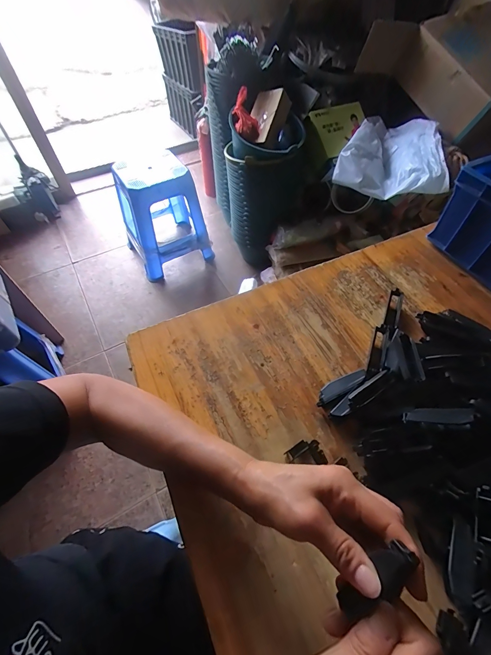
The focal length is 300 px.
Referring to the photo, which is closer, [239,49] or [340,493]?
[340,493]

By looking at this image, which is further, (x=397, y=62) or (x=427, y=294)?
(x=397, y=62)

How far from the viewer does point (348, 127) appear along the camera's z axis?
1224mm

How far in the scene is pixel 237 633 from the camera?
0.251 meters

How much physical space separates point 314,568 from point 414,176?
1270 mm

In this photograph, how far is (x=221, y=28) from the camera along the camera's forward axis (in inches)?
49.81

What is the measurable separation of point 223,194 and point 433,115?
93.4cm

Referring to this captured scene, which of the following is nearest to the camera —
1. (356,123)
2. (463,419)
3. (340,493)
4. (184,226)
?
(340,493)

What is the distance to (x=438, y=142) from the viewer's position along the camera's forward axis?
1102 mm

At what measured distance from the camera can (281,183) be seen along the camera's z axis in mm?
1234

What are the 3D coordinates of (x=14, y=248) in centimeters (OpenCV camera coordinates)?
(-117.3, -40.3, 152.8)

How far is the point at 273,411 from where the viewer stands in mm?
356

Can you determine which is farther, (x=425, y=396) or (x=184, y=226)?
(x=184, y=226)

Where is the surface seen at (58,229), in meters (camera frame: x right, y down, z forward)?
(-0.965, -0.509, 1.557)

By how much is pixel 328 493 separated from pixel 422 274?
0.403 m

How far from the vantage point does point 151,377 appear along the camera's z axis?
1.242ft

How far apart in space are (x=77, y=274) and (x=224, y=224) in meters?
0.831

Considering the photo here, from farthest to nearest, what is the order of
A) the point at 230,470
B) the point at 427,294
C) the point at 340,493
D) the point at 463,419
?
the point at 427,294
the point at 463,419
the point at 230,470
the point at 340,493

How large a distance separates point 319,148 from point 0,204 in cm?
151.4

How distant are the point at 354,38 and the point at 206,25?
0.637m

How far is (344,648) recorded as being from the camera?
184mm

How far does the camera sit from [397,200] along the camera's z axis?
1.222 m

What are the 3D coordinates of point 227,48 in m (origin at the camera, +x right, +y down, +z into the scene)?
(-0.067, -1.018, 1.098)
